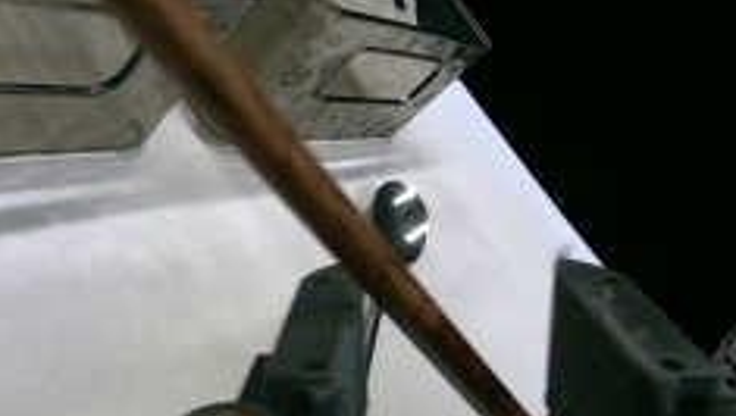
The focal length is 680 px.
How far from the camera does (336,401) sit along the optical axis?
71mm

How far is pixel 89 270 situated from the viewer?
204 mm

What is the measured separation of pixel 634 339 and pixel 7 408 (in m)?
0.150

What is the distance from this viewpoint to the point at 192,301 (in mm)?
222

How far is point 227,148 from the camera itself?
28.7 centimetres

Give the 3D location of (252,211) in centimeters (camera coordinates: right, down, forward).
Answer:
(-4.5, 0.2, 27.2)

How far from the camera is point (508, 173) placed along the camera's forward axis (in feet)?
1.623

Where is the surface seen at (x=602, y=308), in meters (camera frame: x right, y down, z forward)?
(0.029, 0.012, 0.082)

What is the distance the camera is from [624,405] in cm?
7.3

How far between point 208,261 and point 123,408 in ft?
0.222

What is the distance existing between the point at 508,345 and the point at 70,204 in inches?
8.67

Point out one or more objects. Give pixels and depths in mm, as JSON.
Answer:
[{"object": "chopstick", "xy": [289, 167], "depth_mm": 64}]

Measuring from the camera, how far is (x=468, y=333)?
32.4 cm

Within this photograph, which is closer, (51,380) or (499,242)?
(51,380)

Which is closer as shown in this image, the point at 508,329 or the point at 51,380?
the point at 51,380

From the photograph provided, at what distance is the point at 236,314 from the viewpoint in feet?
0.760

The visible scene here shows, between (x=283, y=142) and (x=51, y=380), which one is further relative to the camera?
(x=51, y=380)

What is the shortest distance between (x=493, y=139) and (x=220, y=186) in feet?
0.952
